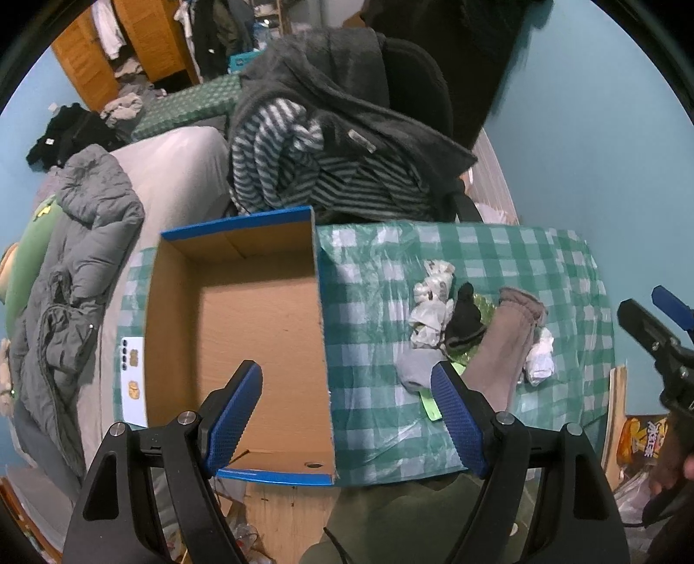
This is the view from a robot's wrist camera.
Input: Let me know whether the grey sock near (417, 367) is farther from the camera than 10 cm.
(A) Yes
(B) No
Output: (A) Yes
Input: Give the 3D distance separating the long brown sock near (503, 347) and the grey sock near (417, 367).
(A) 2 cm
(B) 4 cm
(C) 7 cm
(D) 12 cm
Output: (D) 12 cm
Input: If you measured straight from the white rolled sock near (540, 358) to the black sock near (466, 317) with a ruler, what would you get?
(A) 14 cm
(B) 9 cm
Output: (A) 14 cm
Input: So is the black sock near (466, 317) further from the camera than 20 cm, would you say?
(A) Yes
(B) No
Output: (A) Yes
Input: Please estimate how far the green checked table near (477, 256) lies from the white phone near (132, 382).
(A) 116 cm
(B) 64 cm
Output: (B) 64 cm
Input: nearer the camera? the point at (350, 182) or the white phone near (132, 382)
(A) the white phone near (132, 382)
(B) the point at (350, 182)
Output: (A) the white phone near (132, 382)
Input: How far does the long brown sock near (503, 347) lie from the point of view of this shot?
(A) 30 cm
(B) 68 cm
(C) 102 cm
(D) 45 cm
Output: (A) 30 cm
